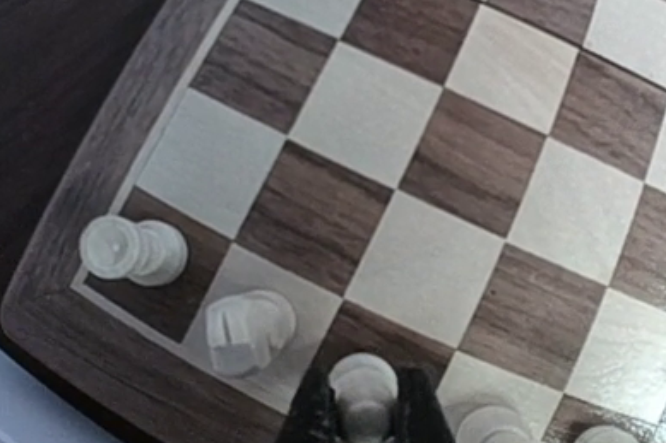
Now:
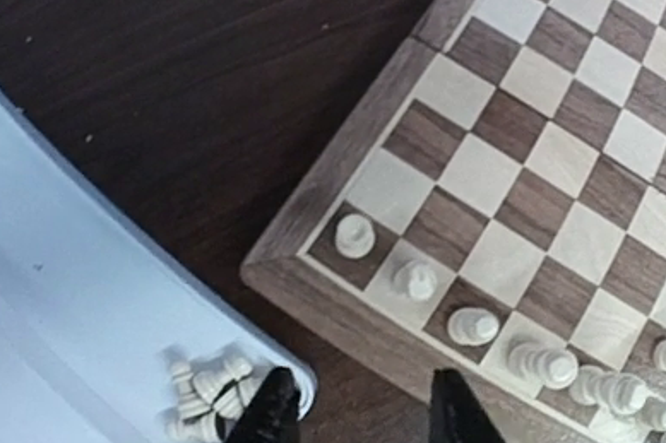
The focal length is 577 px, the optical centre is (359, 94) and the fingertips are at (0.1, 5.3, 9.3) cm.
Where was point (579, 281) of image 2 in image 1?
[571, 281]
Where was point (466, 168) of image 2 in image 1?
[340, 104]
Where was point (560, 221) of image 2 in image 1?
[524, 177]
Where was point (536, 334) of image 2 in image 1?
[503, 387]
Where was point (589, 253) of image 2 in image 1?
[584, 229]
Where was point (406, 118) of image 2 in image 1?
[229, 33]
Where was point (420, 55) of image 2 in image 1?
out of view
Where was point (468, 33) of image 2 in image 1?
out of view
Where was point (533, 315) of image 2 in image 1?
[492, 354]
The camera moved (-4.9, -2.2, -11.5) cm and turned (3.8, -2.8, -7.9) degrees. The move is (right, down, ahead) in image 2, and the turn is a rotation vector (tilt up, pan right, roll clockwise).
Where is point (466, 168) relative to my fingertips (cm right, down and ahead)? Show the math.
Match in image 1: (340, 104)
Lens distortion: small
Corrected for the turn = (340, 104) rotated by (-3.8, 2.8, 7.9) degrees = (364, 141)
Parallax in x = 364 - 466 = -102 px
Pixels from centre = 364 - 359 = 5 px
Depth = (focal length * move right - pixels from centre * move ahead) / parallax = (577 * (-4.9) - 5 * (-11.5)) / (-102) = (-2827.3 - (-57.5)) / (-102) = -2769.8 / (-102) = 27.2 cm
Right of the camera = (x - centre x) * depth / focal length = (466 - 359) * 27.2 / 577 = 5.0 cm
Down from the camera = (y - centre y) * depth / focal length = (168 - 94) * 27.2 / 577 = 3.5 cm
From the fingertips = (right, down, depth) - fingertips = (5.0, 3.5, 27.2) - (0.1, 5.3, 9.3) = (4.9, -1.8, 17.9) cm
Would closing now pinch that exact spot? no
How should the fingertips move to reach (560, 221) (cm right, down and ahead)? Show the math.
Match in image 1: (524, 177)
Lens distortion: too large to triangulate
Estimated depth ≈ 25.4 cm
Right of the camera ≈ 9.4 cm
Down from the camera ≈ 5.9 cm
From the fingertips = (right, down, depth) - fingertips = (9.4, 5.9, 25.4) - (0.1, 5.3, 9.3) = (9.3, 0.6, 16.1) cm
Would closing now pinch that exact spot? no
